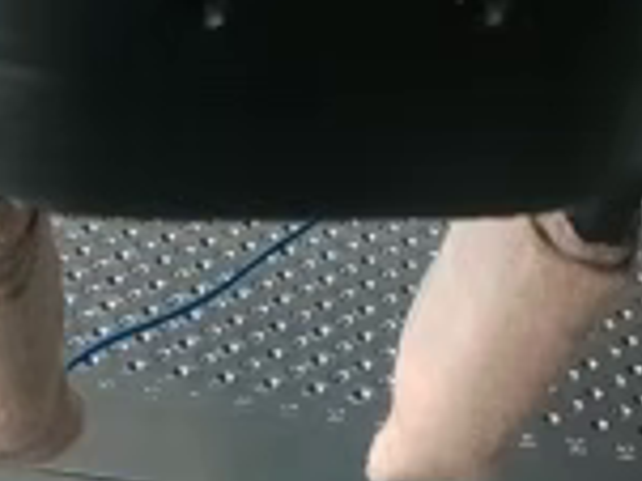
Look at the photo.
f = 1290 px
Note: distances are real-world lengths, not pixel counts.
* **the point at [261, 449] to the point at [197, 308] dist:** 95 mm
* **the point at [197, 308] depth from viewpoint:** 606 mm
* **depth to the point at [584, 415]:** 578 mm
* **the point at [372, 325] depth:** 612 mm
